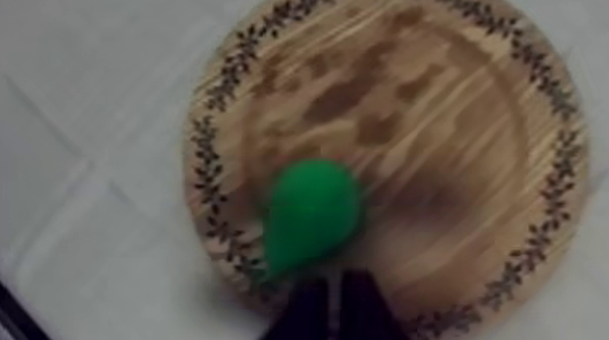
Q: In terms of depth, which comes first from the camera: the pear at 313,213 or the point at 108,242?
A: The pear at 313,213 is in front.
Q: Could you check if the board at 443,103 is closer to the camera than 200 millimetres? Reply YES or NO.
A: NO
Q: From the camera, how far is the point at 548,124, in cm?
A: It's 44.3 centimetres away.
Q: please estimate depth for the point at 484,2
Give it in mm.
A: About 470 millimetres.
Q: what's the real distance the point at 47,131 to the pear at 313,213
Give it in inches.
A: Roughly 10.1 inches.
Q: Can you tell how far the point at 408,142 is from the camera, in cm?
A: 46.2 centimetres.
